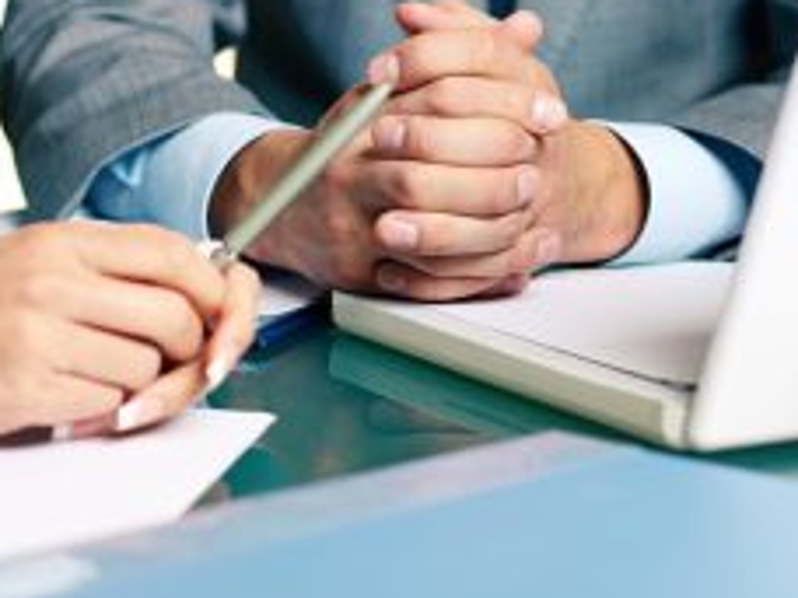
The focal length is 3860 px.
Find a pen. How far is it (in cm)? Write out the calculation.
Location: (299, 176)
Edge pixels: (215, 260), (390, 85)
Span in pixels = sqrt((390 - 215)**2 + (260 - 85)**2) = 247 px
Real span ~ 11.4 cm
Distance from the camera = focal length * real span / span in pixels = 3860 * 11.4 / 247 = 178.2 cm
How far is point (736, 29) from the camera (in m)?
2.42
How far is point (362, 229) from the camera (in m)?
1.91
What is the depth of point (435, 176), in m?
1.91
